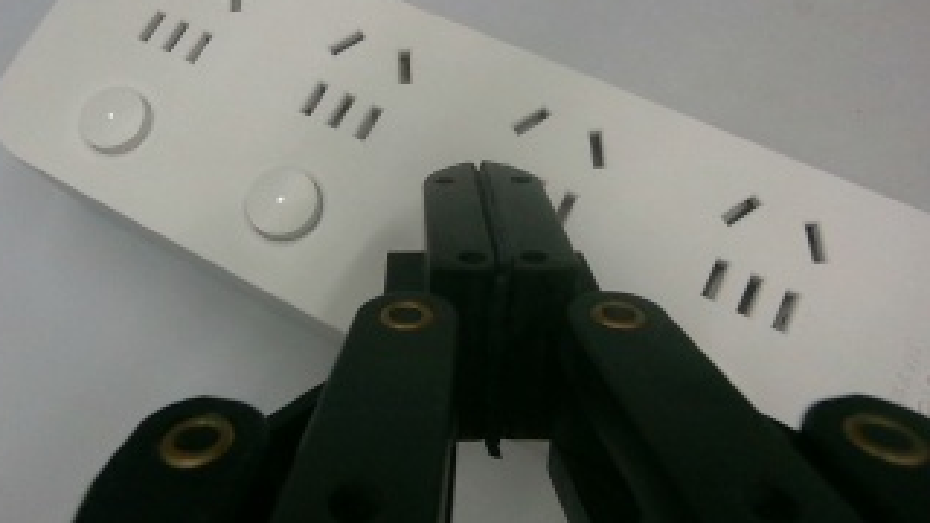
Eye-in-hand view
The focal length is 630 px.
Suppose the photo is turned upside down. Does the white power strip end up nearer the top than the round white button at pixel (286, 196)?
no
If I poke the white power strip on its left side, will it slide toward the centre of the photo?
yes
Moving your eyes downward from the top of the picture, which do you hit first: the round white button at pixel (286, 196) or the white power strip?
the white power strip
